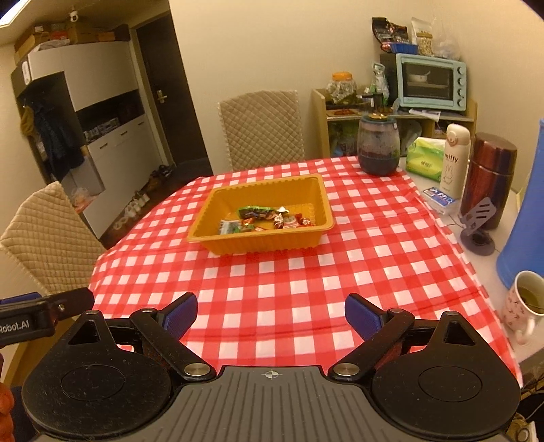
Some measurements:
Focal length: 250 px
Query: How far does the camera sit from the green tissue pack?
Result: approximately 24.5 inches
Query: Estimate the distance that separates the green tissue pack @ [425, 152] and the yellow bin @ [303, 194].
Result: approximately 16.0 inches
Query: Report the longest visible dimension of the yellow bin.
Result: approximately 11.2 inches
